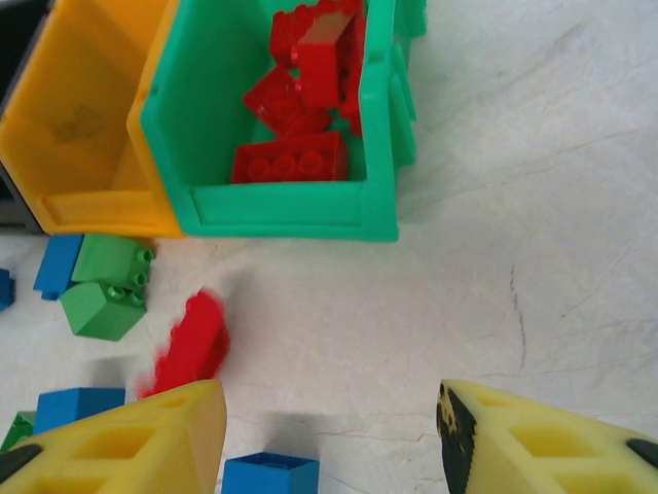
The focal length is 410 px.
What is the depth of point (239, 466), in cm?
17.0
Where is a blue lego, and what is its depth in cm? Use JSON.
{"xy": [261, 472], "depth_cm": 16.6}
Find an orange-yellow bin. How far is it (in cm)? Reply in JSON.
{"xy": [80, 165], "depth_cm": 28.4}
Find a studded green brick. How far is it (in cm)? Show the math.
Location: (101, 311)
Edges: (98, 337), (106, 285)
Apparent span = sqrt((106 - 98)^2 + (337 - 285)^2) = 53 px
Physical span: about 3.3 cm
Distance from the camera = focal length * physical span / apparent span = 410 * 3.3 / 53 = 25.5 cm
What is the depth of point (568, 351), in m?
0.17
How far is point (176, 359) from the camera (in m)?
0.20
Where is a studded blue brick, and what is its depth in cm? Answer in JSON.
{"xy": [63, 407], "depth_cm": 21.7}
